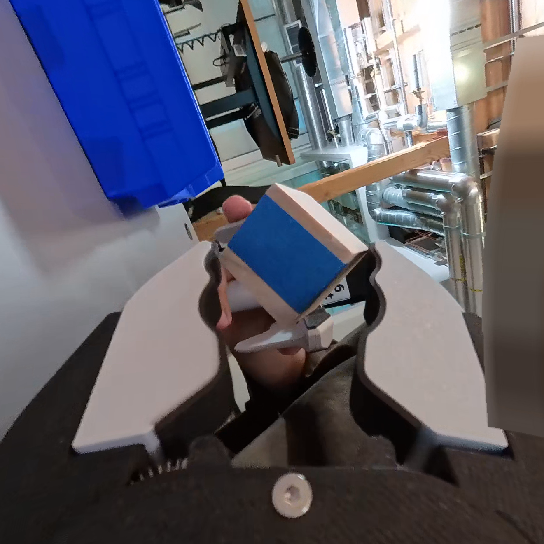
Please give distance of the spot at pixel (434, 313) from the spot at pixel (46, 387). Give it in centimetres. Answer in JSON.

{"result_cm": 9.3}

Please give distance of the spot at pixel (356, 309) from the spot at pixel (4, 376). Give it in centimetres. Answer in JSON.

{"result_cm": 341.0}

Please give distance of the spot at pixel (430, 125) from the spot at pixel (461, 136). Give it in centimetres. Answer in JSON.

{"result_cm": 52.1}

